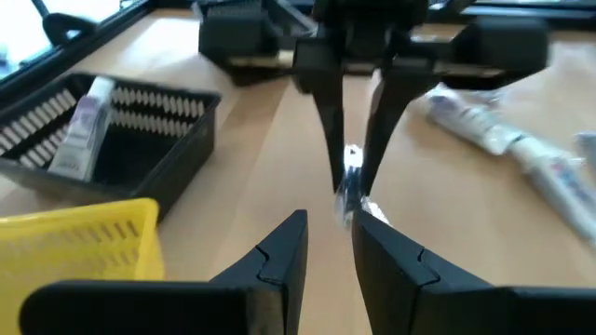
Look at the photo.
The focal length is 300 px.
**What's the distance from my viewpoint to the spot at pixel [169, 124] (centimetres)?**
27.3 centimetres.

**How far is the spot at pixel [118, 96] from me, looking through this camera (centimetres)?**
26.9 centimetres.

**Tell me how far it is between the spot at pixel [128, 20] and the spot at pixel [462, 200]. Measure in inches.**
21.1 inches.

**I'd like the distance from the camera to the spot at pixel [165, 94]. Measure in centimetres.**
25.6 centimetres.

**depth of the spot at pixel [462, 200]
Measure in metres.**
0.232 metres.

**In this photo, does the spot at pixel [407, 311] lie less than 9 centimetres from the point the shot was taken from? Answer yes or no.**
Yes.

